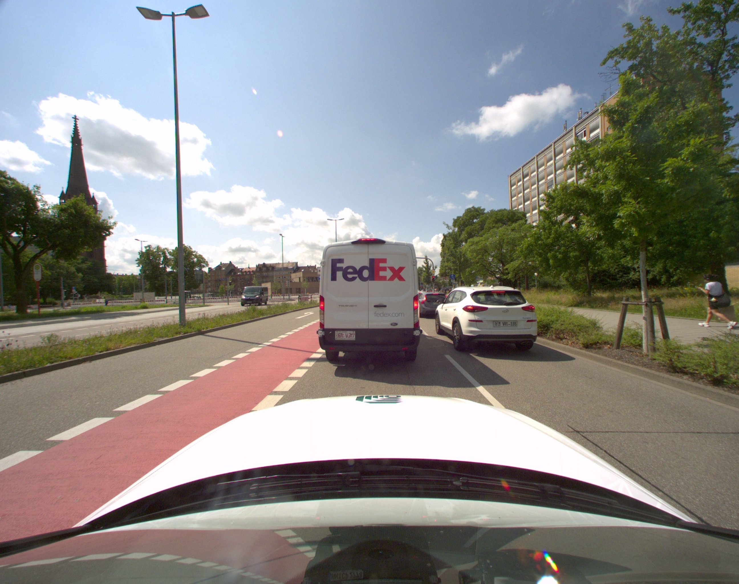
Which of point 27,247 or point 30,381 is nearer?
point 30,381

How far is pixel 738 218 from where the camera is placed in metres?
12.5

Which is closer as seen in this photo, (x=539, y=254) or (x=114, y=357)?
(x=114, y=357)

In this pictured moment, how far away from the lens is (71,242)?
22.4 m

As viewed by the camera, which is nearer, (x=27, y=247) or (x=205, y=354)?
(x=205, y=354)

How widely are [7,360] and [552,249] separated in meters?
21.9

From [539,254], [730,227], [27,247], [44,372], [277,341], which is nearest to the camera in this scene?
[44,372]

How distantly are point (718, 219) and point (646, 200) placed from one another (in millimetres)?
11467

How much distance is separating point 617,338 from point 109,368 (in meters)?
10.9

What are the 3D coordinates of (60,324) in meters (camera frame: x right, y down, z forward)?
(-18.71, 2.04, 16.46)

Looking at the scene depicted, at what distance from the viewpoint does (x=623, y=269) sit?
23719 mm

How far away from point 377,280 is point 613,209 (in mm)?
4628

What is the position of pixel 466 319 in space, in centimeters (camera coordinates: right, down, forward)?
(217, 68, 653)

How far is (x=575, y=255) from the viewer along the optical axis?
52.5ft

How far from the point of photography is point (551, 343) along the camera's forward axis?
24.4 ft

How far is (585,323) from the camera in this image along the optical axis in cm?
773

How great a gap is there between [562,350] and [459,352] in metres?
2.58

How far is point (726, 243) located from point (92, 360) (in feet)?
77.5

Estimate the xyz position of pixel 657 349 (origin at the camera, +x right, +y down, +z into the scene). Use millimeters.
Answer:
(5071, 1049, 4956)

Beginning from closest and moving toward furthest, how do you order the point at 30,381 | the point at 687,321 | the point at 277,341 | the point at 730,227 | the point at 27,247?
the point at 30,381 < the point at 277,341 < the point at 687,321 < the point at 730,227 < the point at 27,247

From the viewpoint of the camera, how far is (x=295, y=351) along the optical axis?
23.5 ft

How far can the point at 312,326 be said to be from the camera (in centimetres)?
1233

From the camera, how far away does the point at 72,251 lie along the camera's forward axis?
23.5 m
